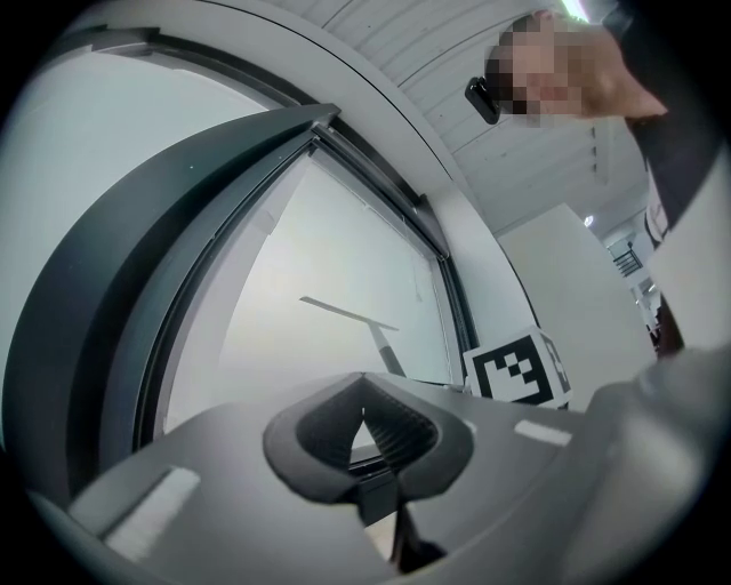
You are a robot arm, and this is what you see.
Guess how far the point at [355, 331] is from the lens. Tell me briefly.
It's roughly 34.6 centimeters from the lens.
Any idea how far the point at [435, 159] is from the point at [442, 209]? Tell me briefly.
My estimate is 39.3 centimeters.
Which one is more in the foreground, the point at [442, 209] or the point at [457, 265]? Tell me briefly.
It's the point at [457, 265].
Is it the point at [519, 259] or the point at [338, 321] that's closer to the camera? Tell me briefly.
The point at [338, 321], I think.
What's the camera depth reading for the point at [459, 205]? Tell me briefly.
Its depth is about 97.2 centimeters.
